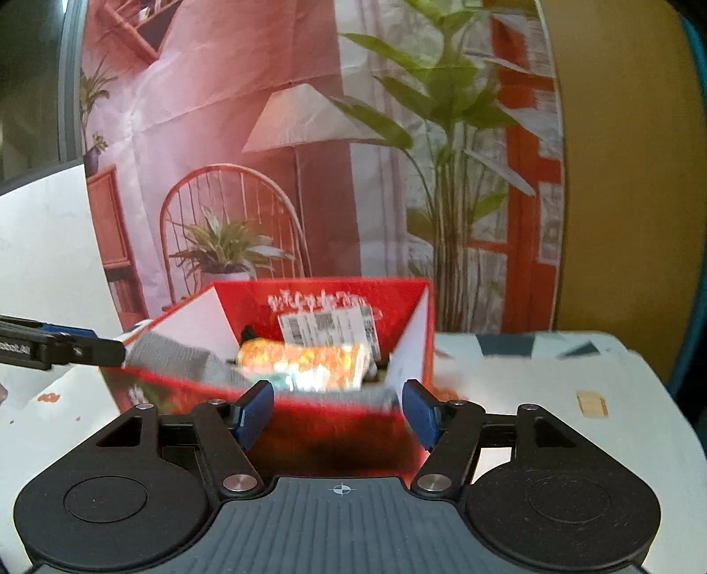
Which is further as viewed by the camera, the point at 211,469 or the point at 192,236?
the point at 192,236

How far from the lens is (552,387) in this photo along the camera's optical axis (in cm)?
35.7

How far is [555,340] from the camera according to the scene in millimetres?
463

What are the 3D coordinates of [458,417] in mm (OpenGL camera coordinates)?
(34, -31, -87)

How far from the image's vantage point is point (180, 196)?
707mm

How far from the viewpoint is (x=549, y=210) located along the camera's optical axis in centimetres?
49.4

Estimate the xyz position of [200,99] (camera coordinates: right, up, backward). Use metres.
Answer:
(-0.315, 0.473, -0.587)

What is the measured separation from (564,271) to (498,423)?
1.955ft

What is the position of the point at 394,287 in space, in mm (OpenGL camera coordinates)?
(64, 26, -392)

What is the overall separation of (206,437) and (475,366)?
42.0 centimetres

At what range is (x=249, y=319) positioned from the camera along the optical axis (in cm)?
46.8

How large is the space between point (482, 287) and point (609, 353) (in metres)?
0.276

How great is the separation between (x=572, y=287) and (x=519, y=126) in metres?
0.315

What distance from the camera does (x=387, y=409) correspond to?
7.30 inches

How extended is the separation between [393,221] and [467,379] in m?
0.331

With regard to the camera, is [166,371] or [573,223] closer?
[166,371]

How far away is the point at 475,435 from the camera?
0.075 metres

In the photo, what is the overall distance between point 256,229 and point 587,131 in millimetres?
690

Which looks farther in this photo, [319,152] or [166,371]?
[319,152]

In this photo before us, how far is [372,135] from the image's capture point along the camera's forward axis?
1.776 ft

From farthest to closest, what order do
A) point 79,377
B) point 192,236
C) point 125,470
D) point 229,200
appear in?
1. point 192,236
2. point 229,200
3. point 79,377
4. point 125,470

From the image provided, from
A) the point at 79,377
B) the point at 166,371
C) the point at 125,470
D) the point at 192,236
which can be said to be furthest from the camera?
the point at 192,236

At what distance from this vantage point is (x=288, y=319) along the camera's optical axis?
0.447 metres
